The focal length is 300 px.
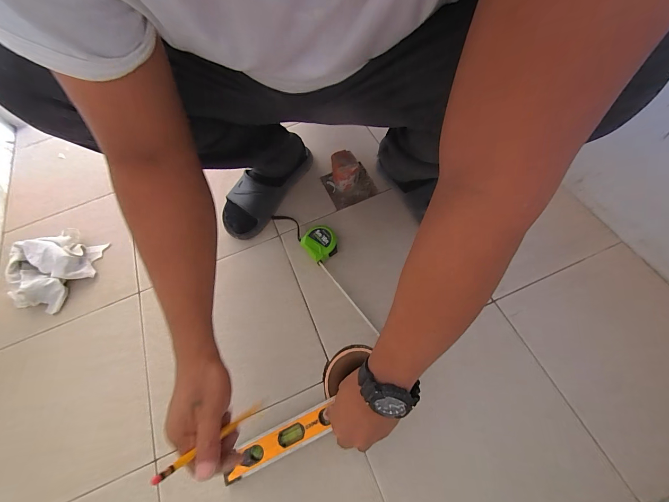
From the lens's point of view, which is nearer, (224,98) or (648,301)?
(224,98)

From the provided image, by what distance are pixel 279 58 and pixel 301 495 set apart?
1.805 feet

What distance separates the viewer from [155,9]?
8.36 inches

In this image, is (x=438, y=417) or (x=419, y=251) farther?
(x=438, y=417)

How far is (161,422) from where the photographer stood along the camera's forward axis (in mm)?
482

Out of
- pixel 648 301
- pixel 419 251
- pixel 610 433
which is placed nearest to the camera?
pixel 419 251

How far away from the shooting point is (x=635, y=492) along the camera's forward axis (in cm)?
37.5

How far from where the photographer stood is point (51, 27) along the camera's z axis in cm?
19.5

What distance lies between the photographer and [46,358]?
0.556 meters

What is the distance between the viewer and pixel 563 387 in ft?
1.457

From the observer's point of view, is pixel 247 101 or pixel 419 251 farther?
pixel 247 101

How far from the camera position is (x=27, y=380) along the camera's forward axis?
1.747 ft

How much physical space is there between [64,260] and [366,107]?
634mm

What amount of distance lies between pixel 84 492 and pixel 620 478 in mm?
748

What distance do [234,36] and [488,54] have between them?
0.189 m

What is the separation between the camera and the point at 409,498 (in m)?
0.402

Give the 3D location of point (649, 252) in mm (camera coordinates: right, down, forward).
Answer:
(527, 3, 499)

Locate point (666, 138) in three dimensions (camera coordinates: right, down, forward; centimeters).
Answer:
(47.9, -16.3, 43.0)

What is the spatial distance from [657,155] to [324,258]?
0.543 meters

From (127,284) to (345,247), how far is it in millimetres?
451

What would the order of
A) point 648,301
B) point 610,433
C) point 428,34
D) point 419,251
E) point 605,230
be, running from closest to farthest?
point 419,251 < point 428,34 < point 610,433 < point 648,301 < point 605,230

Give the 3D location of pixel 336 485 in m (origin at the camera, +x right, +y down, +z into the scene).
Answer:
(0.002, 0.335, 0.427)

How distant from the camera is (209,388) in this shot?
319 mm
